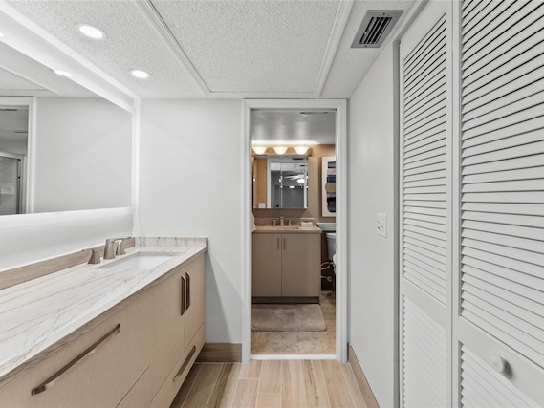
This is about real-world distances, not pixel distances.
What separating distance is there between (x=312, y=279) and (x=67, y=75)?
3009 millimetres

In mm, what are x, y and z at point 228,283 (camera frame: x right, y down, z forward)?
(-353, 644, 2352)

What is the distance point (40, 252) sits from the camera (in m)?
1.56

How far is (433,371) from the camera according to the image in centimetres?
108

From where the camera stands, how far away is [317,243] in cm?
359

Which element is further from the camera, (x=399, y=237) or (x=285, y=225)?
(x=285, y=225)

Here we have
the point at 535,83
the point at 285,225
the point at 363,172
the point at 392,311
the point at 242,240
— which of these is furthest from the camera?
the point at 285,225

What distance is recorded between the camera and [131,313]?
1253 mm

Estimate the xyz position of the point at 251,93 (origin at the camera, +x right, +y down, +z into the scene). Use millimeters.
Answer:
(-150, -847, 2203)

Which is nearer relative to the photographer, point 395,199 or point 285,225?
point 395,199

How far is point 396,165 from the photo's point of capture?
4.62 feet

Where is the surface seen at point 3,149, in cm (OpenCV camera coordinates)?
(-125, -25, 139)

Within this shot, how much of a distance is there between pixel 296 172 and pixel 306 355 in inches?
101

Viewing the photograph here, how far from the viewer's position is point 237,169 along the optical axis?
2.34 metres

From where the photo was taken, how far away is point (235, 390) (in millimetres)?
1977

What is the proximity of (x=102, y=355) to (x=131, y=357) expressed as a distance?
0.71 feet

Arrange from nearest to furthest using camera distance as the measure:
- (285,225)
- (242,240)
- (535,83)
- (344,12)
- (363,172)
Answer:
(535,83)
(344,12)
(363,172)
(242,240)
(285,225)

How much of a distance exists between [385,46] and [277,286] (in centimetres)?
283

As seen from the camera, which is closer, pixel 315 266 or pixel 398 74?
pixel 398 74

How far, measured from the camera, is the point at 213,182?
2350mm

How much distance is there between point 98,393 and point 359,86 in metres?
2.13

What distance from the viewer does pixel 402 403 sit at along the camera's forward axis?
136 cm

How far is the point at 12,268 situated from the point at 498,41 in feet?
6.74
